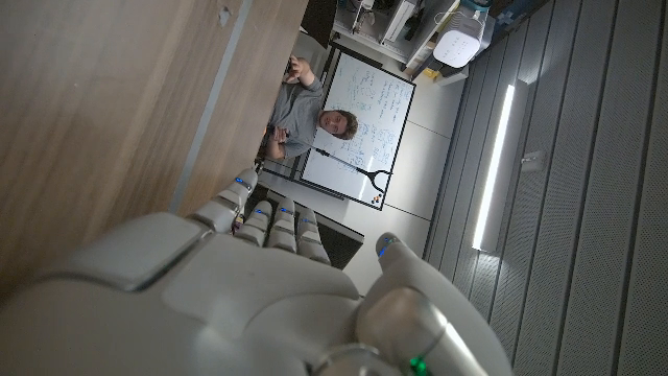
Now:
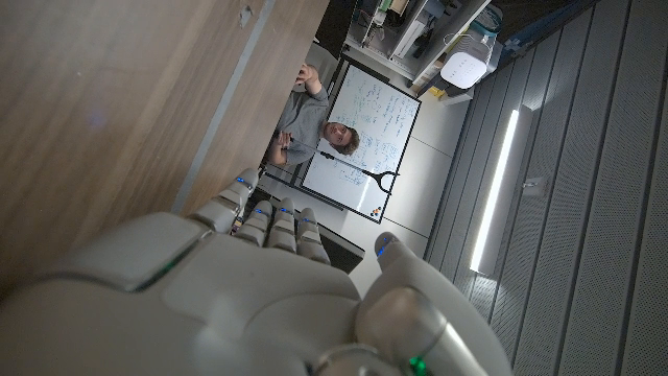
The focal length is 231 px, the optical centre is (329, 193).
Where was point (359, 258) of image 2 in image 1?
[359, 244]
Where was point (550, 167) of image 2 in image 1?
[548, 141]
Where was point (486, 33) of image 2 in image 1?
[478, 9]
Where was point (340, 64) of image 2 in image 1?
[332, 52]
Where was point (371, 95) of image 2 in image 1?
[364, 82]
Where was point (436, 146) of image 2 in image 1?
[433, 129]
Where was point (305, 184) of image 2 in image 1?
[304, 177]
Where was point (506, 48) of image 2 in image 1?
[499, 22]
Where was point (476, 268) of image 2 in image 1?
[478, 246]
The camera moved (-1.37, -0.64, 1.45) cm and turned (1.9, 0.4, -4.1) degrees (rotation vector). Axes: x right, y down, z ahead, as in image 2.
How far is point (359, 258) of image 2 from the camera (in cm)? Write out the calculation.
Same point in image 1: (359, 244)
Lens distortion: small
Without the rotation = (359, 244) rotated by (-1.9, -0.4, 4.1) degrees = (354, 254)
Disparity in x = 354 - 359 = -5 px, too small to triangulate
Estimated depth ≈ 66.1 cm
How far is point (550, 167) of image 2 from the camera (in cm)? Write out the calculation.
Same point in image 1: (548, 141)
Lens distortion: small
Without the rotation = (548, 141) rotated by (-1.9, -0.4, 4.1) degrees = (547, 165)
Disparity in x = 547 - 550 = -3 px, too small to triangulate
Estimated depth ≈ 151.2 cm
